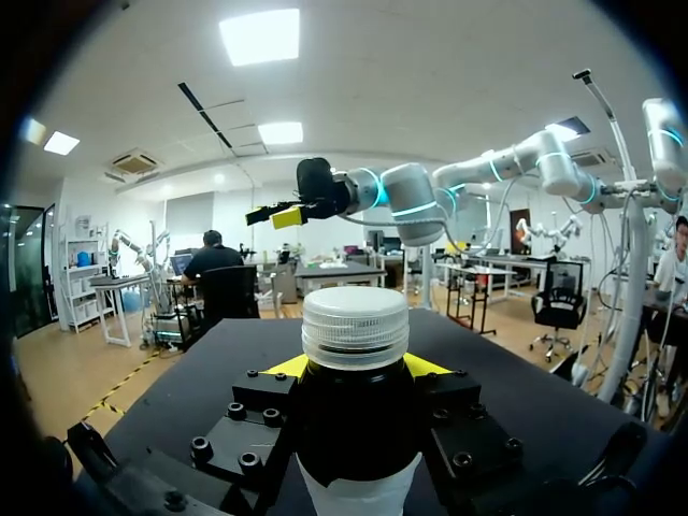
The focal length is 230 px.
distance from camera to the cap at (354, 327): 0.07 m
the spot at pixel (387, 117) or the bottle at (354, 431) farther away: the spot at pixel (387, 117)
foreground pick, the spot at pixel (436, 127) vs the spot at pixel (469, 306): the spot at pixel (436, 127)
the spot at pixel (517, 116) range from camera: 1.53 m
